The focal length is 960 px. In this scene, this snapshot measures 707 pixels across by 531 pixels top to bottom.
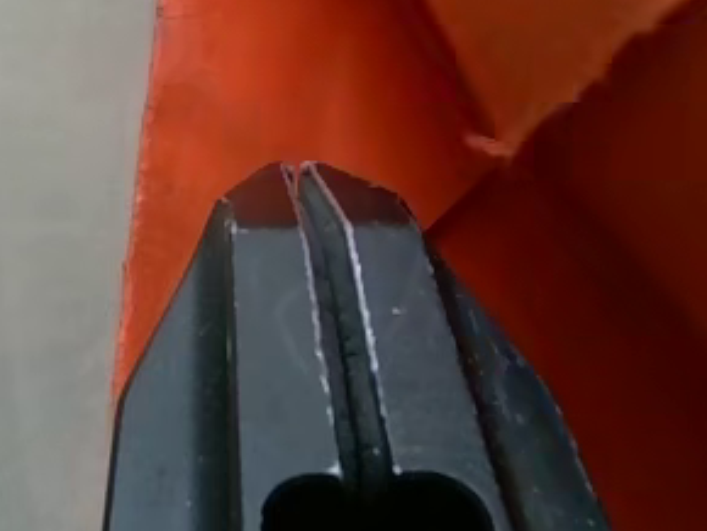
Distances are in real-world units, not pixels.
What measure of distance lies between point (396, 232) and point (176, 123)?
3.5 centimetres

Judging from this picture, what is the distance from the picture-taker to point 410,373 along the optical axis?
65mm

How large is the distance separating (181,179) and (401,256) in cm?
3.4

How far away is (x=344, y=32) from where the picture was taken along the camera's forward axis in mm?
109

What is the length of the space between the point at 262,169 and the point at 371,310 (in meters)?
0.031

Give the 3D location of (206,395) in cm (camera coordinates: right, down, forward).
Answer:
(-1.0, 0.8, 6.3)

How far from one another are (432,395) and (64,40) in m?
0.068

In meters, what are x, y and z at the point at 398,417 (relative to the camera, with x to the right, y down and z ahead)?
(0.003, 0.009, 0.063)

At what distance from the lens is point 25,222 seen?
97mm

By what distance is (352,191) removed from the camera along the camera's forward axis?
8.6 centimetres

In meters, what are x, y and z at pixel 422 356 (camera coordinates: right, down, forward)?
(0.004, 0.006, 0.067)

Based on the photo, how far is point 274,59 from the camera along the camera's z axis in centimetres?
10.5

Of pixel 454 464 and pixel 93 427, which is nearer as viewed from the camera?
pixel 454 464

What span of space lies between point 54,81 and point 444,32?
0.044m

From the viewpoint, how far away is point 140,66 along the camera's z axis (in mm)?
110

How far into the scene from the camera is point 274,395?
0.205 feet

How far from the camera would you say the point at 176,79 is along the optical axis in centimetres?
10.2

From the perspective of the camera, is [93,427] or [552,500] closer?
[552,500]

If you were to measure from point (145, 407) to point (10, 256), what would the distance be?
0.130ft

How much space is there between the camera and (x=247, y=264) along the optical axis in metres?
0.072
